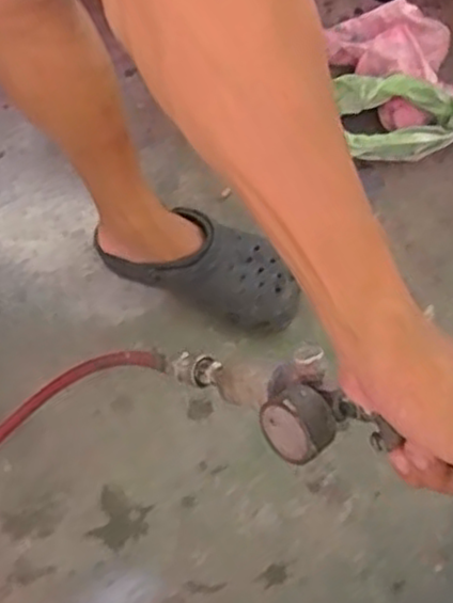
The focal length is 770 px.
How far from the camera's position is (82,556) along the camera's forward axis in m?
0.867

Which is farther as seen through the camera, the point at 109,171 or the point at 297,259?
the point at 109,171

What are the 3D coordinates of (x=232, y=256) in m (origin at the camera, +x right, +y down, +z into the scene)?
(0.007, -0.057, 0.969)

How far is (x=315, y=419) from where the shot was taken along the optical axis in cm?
45.2

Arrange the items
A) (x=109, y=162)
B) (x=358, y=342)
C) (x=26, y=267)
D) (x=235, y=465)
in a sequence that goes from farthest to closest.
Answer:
(x=26, y=267) > (x=235, y=465) > (x=109, y=162) > (x=358, y=342)

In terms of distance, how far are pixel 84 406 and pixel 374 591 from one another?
14.90 inches

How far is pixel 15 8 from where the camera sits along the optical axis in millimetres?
606

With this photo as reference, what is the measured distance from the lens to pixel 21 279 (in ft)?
3.293

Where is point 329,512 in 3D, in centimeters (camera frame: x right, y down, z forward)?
(11.4, 23.4, 88.5)

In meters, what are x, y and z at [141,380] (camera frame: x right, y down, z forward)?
(-0.103, 0.094, 0.940)

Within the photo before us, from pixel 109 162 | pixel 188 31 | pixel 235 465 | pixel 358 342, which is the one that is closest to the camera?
pixel 188 31

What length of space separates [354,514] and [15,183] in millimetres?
628

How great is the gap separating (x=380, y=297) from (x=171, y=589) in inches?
22.52

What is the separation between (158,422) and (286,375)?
0.457m

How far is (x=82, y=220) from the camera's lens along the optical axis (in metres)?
1.053

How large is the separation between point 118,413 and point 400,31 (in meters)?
0.699

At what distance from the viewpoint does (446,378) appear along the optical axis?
0.379 metres

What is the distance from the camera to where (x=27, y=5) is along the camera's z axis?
1.995ft

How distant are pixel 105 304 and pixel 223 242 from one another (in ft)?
0.553

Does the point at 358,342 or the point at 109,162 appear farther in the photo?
the point at 109,162

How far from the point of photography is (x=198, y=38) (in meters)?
0.350

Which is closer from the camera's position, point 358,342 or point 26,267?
point 358,342

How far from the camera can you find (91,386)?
0.934 meters
